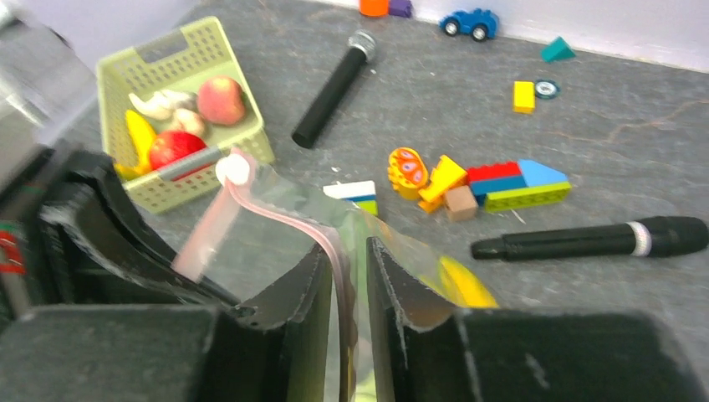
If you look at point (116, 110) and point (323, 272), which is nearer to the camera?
point (323, 272)

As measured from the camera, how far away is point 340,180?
0.50 meters

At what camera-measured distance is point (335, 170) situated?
51.3 cm

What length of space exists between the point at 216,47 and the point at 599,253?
0.65 metres

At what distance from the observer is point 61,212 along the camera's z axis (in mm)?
137

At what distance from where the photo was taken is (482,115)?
0.53 metres

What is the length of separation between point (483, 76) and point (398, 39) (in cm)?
17.0

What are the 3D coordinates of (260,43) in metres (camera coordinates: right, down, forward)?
(-0.176, -0.303, 0.685)

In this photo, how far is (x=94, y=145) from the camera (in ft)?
1.99

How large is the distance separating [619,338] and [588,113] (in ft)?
1.90

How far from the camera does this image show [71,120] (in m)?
0.65

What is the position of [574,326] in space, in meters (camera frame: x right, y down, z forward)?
(0.020, 0.011, 0.033)

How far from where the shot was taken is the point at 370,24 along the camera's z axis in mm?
670

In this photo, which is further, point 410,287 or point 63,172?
point 63,172

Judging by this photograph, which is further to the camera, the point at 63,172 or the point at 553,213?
the point at 553,213

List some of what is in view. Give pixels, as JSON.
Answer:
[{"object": "zipper", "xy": [276, 213]}]

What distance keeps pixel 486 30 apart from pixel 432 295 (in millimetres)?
624

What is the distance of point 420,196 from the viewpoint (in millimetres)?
464
